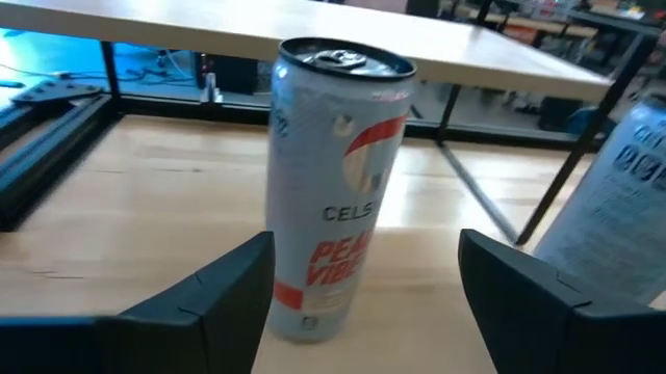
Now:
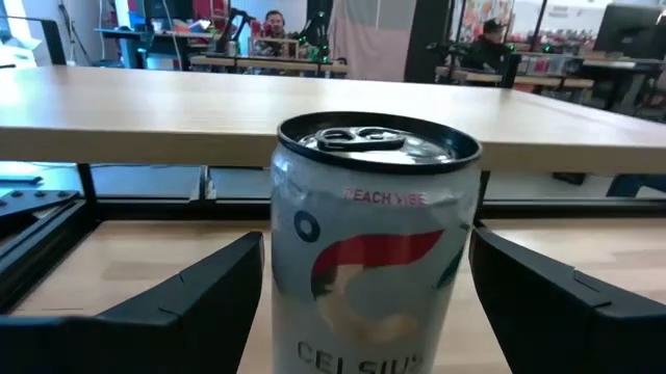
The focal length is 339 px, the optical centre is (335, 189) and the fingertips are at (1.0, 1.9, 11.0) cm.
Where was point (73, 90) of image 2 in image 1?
out of view
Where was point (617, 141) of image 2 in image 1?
[522, 69]
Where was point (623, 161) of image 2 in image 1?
[524, 84]
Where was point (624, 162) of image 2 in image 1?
[525, 85]
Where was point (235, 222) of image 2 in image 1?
[235, 124]
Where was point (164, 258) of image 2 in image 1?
[181, 145]
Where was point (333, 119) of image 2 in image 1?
[318, 44]
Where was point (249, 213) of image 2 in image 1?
[245, 118]
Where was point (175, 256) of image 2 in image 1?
[189, 145]
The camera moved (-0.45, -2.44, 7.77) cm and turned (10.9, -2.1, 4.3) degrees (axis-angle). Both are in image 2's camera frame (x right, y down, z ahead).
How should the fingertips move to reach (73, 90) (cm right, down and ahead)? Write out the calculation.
Same point in image 1: out of view, so can't triangulate
Depth ≈ 16.9 cm
Right of the camera ≈ -13.3 cm
Down from the camera ≈ -5.0 cm
Offset = (right, down, depth) - fingertips = (-13.3, -5.0, 16.9) - (1.0, 1.9, 11.0) = (-14.3, -6.9, 5.9) cm
Is that point where the fingertips would close? no
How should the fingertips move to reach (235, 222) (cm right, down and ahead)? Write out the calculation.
Same point in image 1: (235, 124)
Lens distortion: small
With the camera's turn undone = (235, 124) rotated by (-10.9, 2.1, -4.3) degrees = (248, 197)
Disparity in y = 197 - 222 = -25 px
Pixels from centre = 197 - 189 = 8 px
Depth = (focal length × move down - pixels from centre × move ahead) / disparity = (339 × (-2.44) - 8 × 7.77) / (-25) = (-827.16 - 62.16) / (-25) = -889.32 / (-25) = 35.6 cm
Right of the camera = (x - centre x) × depth / focal length = (235 - 335) × 35.6 / 339 = -10.5 cm
Down from the camera = (y - centre y) × depth / focal length = (222 - 189) × 35.6 / 339 = 3.5 cm
Offset = (right, down, depth) - fingertips = (-10.5, 3.5, 35.6) - (1.0, 1.9, 11.0) = (-11.5, 1.6, 24.6) cm
Is that point where the fingertips would close? no
